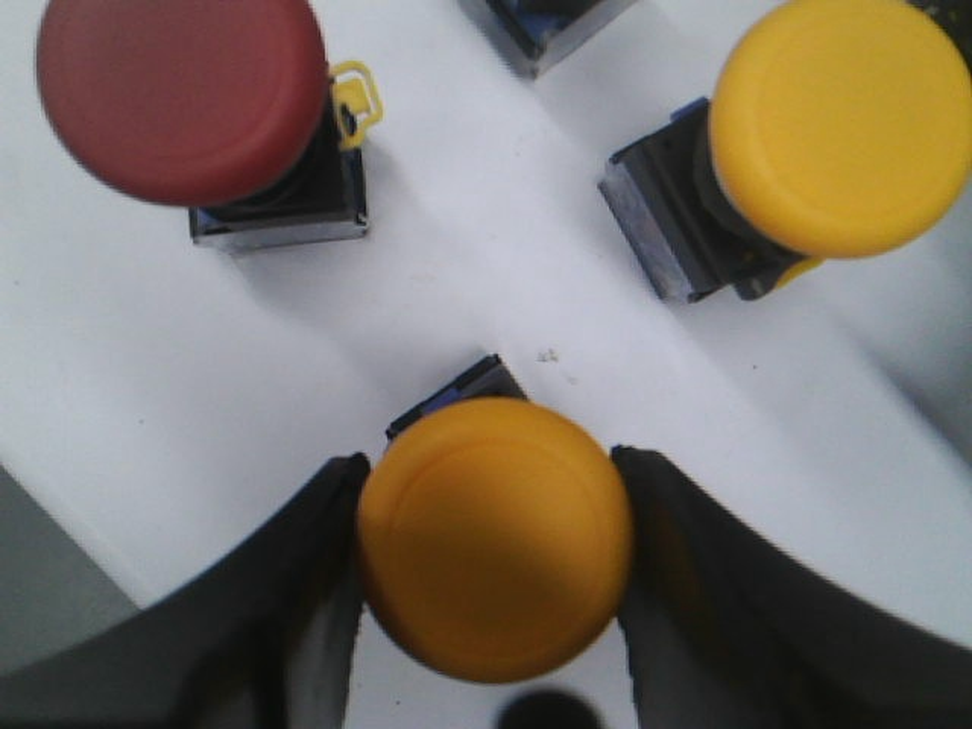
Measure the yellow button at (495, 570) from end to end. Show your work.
Real size ≈ 3.6 cm
Edge pixels: (495, 398), (495, 681)
Size in the image = 681 - 398 = 283 px
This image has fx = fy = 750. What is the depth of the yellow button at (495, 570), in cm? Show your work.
Depth = focal length * real size / size in the image = 750 * 3.6 / 283 = 9.5 cm
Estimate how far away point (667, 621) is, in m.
0.09
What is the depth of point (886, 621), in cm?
6.7
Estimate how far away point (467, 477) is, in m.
0.10
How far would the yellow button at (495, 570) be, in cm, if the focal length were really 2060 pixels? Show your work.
Depth = focal length * real size / size in the image = 2060 * 3.6 / 283 = 26.2 cm
